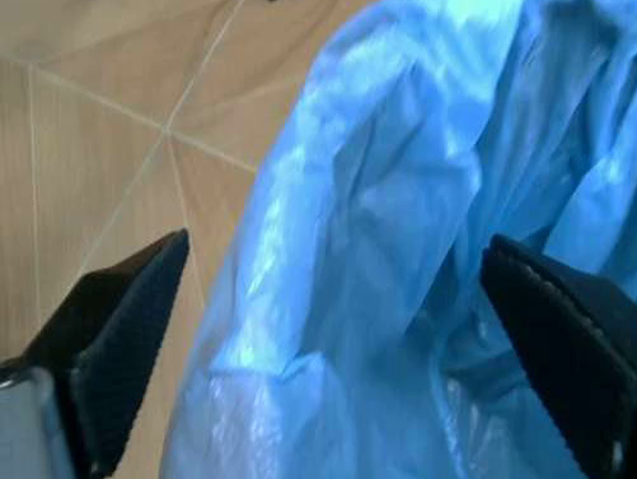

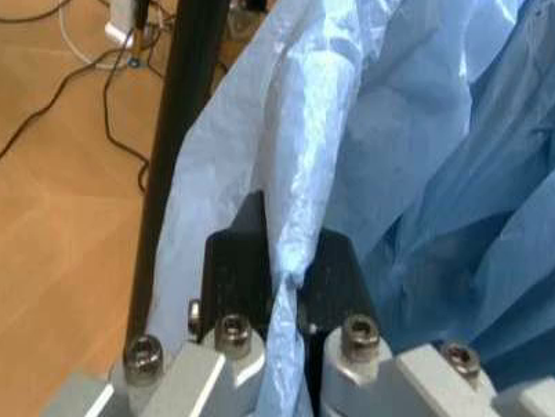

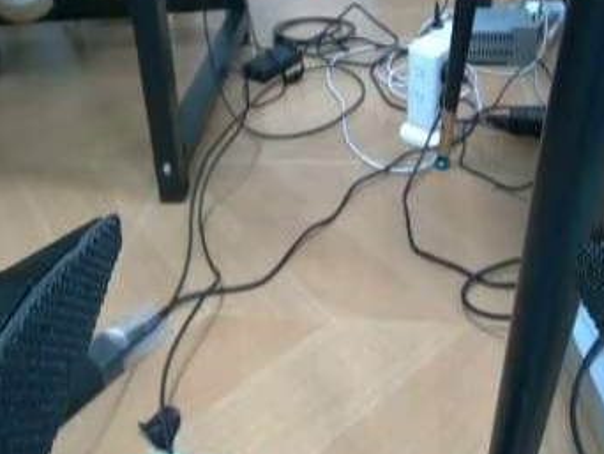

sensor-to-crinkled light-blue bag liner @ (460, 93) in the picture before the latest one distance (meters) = 0.15
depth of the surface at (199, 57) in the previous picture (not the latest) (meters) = 0.40
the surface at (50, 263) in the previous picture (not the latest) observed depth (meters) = 0.84
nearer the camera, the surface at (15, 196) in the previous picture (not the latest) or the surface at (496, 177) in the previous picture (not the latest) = surface at (496, 177) in the previous picture (not the latest)
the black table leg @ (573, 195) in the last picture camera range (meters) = 0.34
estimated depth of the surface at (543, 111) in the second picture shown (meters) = 0.17
